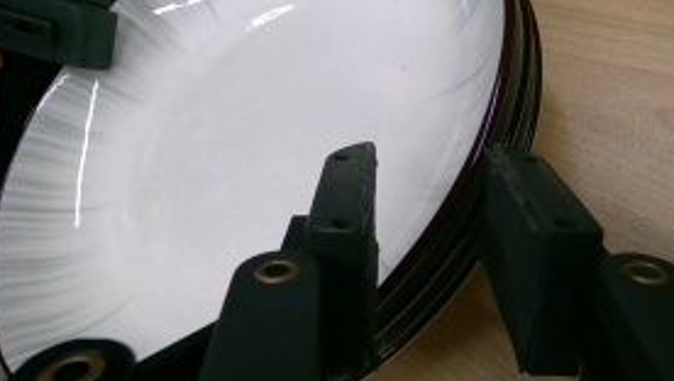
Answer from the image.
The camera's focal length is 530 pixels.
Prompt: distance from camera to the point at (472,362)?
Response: about 0.135 m

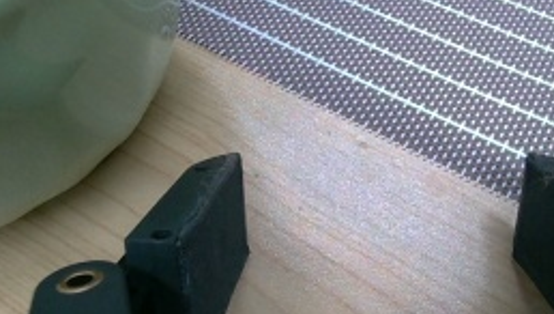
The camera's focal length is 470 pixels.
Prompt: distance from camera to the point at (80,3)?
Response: about 0.071 m

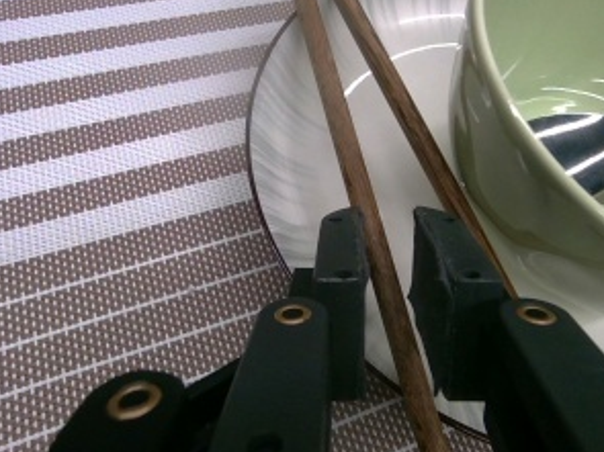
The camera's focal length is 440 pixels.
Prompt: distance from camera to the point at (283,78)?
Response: about 0.144 m

